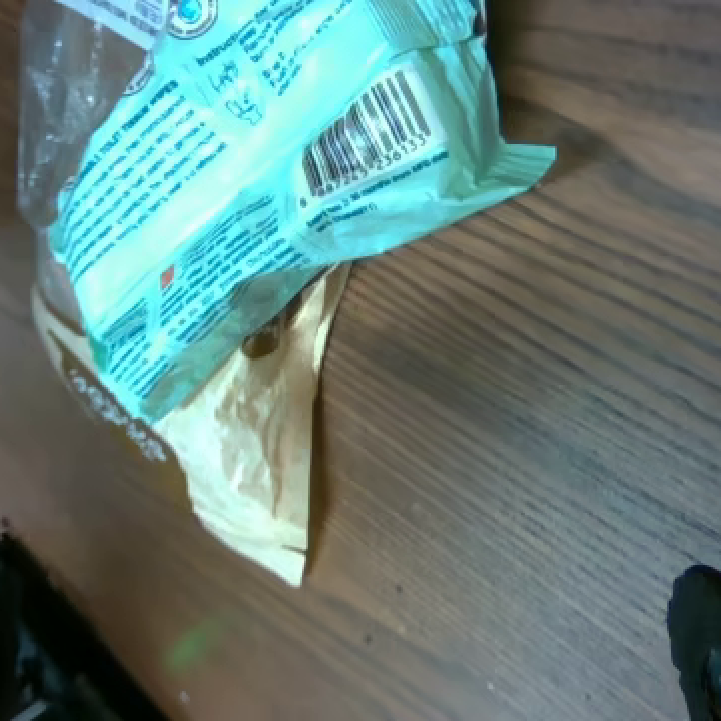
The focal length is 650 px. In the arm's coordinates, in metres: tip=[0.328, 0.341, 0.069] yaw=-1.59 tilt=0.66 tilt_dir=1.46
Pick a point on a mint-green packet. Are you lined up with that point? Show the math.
Mint-green packet: at (301, 147)
Where the gripper would land if lowered straight down: (562, 413)
Offset right in the picture: about -0.044 m
Offset up in the picture: about 0.058 m
Picture right, in the arm's axes = (cos(yaw), sin(yaw)) = (cos(-1.59), sin(-1.59)) = (-0.019, -1.000)
Picture up, in the arm's axes = (-sin(yaw), cos(yaw)) = (1.000, -0.019)
Move = offset right * picture right + offset up * picture up = -0.044 * (-0.019, -1.000) + 0.058 * (1.000, -0.019) = (0.059, 0.043) m
New position = tip + move = (0.328, 0.341) + (0.059, 0.043) = (0.387, 0.384) m
Distance to move = sqrt(0.059^2 + 0.043^2) = 0.073 m
Lined up (within 0.02 m)? 0.073 >= 0.02, so no
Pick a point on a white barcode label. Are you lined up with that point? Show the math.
White barcode label: at (387, 131)
Where the gripper would land if lowered straight down: (562, 413)
Offset right in the picture: about -0.024 m
Offset up in the picture: about 0.063 m
Picture right, in the arm's axes = (cos(yaw), sin(yaw)) = (cos(-1.59), sin(-1.59)) = (-0.019, -1.000)
Picture up, in the arm's axes = (-sin(yaw), cos(yaw)) = (1.000, -0.019)
Move = offset right * picture right + offset up * picture up = -0.024 * (-0.019, -1.000) + 0.063 * (1.000, -0.019) = (0.063, 0.023) m
New position = tip + move = (0.328, 0.341) + (0.063, 0.023) = (0.391, 0.364) m
Distance to move = sqrt(0.063^2 + 0.023^2) = 0.067 m
Lined up (within 0.02 m)? 0.067 >= 0.02, so no
